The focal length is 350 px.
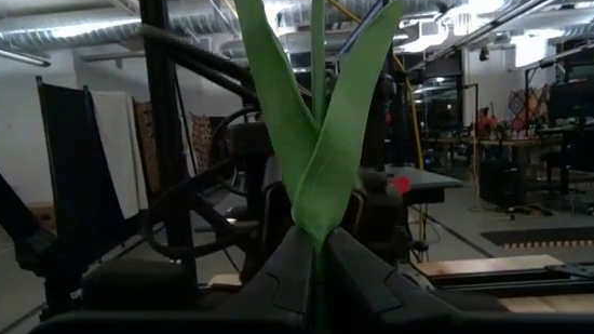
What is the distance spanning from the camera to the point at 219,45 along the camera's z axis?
196.53 inches

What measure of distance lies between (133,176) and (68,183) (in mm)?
785

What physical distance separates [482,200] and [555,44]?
2.335 metres

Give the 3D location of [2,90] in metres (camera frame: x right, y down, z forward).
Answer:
(-3.333, -0.868, 3.865)

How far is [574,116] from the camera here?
3921 mm

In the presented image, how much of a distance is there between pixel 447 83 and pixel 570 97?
1.642 m

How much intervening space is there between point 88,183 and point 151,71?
9.545ft

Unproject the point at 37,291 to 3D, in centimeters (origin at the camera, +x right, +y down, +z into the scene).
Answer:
(-206.1, 98.5, 266.1)

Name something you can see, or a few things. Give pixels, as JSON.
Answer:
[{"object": "green stem", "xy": [316, 112]}]

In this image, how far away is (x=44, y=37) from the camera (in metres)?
4.107

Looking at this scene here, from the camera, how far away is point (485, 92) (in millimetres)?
5109

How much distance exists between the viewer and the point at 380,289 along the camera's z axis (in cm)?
6.6

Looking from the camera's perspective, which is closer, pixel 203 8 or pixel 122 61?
pixel 203 8

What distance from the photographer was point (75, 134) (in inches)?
113.88

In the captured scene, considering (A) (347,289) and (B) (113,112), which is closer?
(A) (347,289)

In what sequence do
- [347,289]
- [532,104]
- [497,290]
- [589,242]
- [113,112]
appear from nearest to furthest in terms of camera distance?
1. [347,289]
2. [497,290]
3. [589,242]
4. [113,112]
5. [532,104]

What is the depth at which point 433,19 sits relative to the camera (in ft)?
16.001

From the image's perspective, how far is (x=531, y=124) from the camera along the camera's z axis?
181.76 inches
